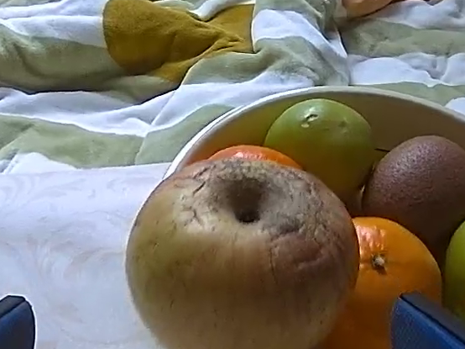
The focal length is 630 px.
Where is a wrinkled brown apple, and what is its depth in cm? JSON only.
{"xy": [242, 251], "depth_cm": 16.6}
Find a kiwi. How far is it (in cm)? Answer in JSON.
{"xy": [429, 186], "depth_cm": 25.5}
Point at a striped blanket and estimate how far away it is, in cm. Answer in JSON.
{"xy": [46, 12], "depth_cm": 67.4}
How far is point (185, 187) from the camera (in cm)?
18.4
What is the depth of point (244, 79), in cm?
58.1
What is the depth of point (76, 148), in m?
0.571
